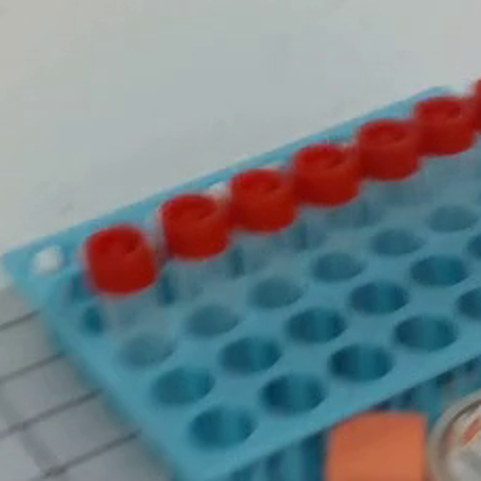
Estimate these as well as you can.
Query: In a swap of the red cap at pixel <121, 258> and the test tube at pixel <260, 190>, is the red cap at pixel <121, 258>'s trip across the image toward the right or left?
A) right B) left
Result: A)
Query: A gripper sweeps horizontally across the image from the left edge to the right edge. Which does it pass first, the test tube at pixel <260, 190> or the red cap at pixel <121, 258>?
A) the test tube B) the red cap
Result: B)
